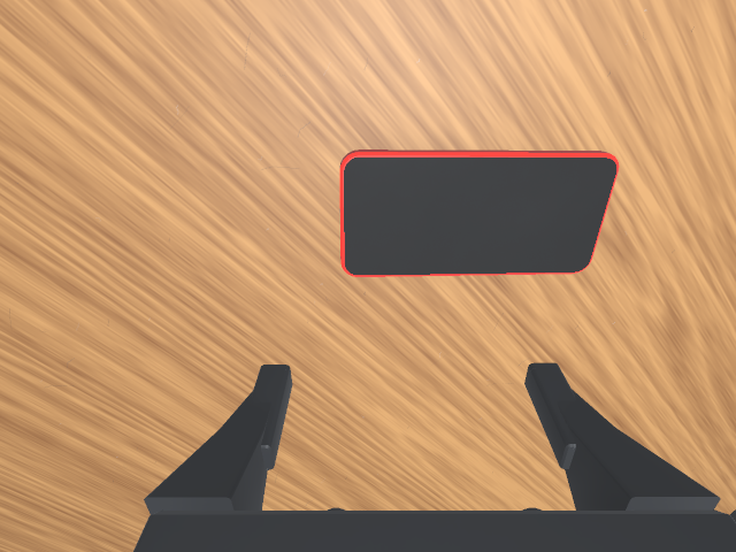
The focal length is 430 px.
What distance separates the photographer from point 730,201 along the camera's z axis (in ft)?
0.814

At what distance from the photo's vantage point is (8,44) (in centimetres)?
18.8

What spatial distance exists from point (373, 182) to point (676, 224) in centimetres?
18.2

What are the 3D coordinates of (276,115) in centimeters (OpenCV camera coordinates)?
(-4.4, -7.8, 21.0)

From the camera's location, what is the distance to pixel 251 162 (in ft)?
0.721

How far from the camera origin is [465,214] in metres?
0.232

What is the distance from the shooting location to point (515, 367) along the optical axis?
0.298m

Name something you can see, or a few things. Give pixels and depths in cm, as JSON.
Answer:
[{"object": "phone", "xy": [472, 211], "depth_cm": 23.1}]

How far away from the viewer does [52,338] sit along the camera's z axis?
0.262m

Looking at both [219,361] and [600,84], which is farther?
[219,361]

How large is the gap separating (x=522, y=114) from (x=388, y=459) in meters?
0.260

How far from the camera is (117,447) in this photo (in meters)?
0.310

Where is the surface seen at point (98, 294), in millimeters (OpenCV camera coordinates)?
(-156, 11, 250)

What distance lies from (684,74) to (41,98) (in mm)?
307

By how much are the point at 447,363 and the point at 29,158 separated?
262 millimetres

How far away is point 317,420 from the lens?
0.310 m

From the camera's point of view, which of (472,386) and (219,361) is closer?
(219,361)
